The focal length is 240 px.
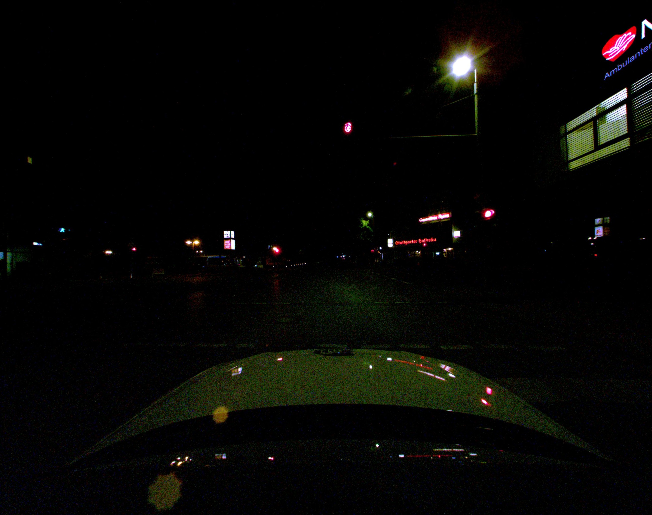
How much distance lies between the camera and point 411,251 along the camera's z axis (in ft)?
142

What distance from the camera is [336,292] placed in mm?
10689

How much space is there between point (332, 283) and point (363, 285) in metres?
2.20

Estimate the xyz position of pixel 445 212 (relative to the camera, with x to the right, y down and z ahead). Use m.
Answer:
(15.87, -5.89, 33.75)

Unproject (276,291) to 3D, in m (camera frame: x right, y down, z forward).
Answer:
(-2.54, 1.64, 11.51)

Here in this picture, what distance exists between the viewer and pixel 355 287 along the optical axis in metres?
12.5

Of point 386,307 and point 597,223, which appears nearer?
point 386,307

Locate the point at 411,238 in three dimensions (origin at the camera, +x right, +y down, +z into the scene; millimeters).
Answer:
(12634, -2721, 37978)

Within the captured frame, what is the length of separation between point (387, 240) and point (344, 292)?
38.9 meters

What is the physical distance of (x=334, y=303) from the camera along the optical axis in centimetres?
820

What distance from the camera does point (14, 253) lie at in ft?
40.6

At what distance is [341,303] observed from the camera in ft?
26.8

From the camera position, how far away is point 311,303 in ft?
27.2

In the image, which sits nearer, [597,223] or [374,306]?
[374,306]

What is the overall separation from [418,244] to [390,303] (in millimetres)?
30977

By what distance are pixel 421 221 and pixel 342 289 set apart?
28724 mm

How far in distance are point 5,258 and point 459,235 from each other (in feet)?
128

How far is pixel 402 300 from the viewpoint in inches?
342

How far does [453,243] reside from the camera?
34.4 metres

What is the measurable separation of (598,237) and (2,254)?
30950 mm
